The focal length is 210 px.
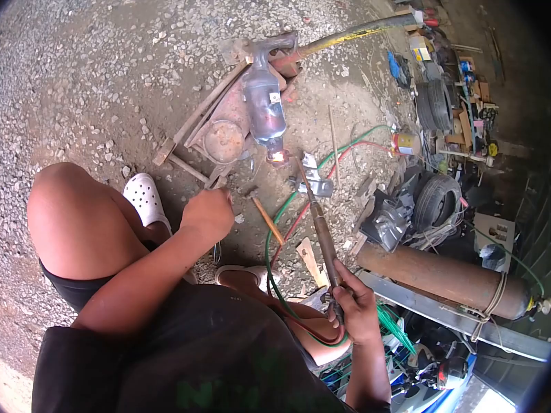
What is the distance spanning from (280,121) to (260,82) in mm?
121

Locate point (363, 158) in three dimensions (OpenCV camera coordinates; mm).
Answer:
(558, -304, 1235)

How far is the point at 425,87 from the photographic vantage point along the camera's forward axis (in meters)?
1.640

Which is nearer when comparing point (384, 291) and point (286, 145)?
point (286, 145)

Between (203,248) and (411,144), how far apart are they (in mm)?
1618

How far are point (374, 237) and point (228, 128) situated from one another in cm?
102.0

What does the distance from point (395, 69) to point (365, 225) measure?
157.4cm

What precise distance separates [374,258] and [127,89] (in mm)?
1519

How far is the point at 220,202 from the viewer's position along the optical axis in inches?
13.77

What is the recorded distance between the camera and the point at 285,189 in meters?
0.912

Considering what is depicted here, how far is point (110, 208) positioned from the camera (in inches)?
9.31

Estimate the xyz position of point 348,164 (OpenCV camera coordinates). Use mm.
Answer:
(423, -238, 1153)

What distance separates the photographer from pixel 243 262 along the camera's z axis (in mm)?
846

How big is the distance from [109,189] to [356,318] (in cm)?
46.0

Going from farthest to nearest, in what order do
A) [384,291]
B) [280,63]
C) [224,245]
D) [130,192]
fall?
[384,291], [224,245], [280,63], [130,192]

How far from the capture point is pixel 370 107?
1246mm

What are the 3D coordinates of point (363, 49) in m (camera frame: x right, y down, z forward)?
(0.706, -1.198, 1.188)

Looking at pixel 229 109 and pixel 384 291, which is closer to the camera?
pixel 229 109

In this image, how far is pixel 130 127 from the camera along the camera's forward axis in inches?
20.41

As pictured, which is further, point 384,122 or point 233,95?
point 384,122

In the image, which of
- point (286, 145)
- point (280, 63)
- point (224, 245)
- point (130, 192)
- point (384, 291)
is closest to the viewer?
point (130, 192)

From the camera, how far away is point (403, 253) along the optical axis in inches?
41.29

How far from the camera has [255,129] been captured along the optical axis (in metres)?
0.548
